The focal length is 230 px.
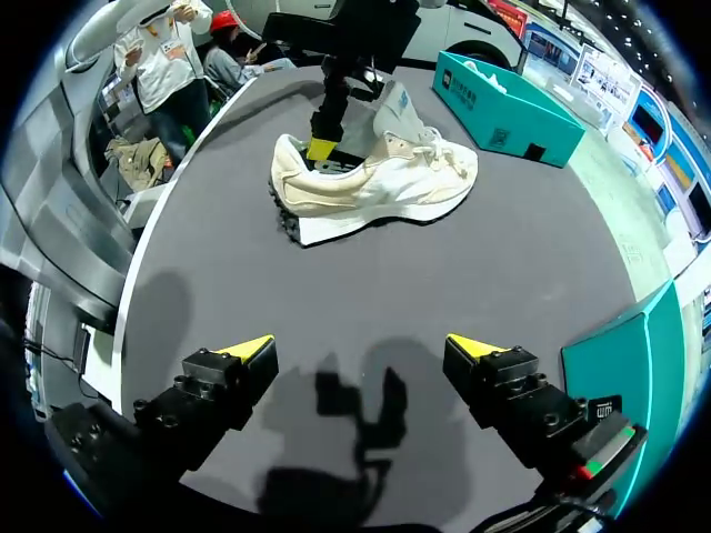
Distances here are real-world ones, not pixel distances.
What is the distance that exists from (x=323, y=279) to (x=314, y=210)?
76 millimetres

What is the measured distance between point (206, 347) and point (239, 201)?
213mm

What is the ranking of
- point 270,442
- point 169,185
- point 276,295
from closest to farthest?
point 270,442 → point 276,295 → point 169,185

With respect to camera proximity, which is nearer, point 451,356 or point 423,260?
point 451,356

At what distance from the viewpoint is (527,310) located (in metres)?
0.238

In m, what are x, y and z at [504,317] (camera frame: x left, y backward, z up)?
(-0.171, -0.236, -0.073)

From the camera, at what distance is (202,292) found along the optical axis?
242 mm

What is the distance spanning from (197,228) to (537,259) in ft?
1.668

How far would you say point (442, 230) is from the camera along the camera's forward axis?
29.5 cm

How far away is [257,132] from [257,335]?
16.29 inches

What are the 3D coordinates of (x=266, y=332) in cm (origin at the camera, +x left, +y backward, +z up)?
(9.9, -22.4, -8.1)

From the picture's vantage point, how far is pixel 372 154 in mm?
218

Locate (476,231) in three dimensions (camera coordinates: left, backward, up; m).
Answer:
(-0.159, -0.297, 0.033)

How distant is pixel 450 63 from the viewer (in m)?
0.432

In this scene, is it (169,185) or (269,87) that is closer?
(169,185)

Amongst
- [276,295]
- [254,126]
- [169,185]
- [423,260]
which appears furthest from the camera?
[254,126]

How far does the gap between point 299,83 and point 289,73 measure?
0.579 ft

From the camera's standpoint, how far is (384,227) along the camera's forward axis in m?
0.295

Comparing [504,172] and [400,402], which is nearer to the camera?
[400,402]

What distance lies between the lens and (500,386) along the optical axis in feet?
0.190

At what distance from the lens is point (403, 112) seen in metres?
0.192

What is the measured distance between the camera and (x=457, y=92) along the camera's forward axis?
1.456 feet

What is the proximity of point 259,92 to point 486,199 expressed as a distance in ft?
2.328
